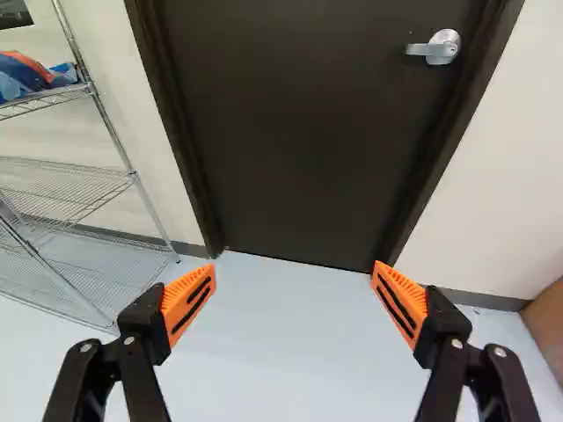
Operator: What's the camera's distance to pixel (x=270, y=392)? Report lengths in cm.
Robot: 72.5 centimeters or so.
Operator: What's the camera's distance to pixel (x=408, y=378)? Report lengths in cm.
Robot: 77.3 centimeters or so.
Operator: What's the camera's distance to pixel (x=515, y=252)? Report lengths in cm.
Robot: 79.2 centimeters or so.
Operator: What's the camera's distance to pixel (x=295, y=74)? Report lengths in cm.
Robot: 60.4 centimeters or so.
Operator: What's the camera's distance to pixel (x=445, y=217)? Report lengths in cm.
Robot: 76.1 centimeters or so.
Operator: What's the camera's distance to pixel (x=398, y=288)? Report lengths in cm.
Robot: 13.9 centimeters or so.
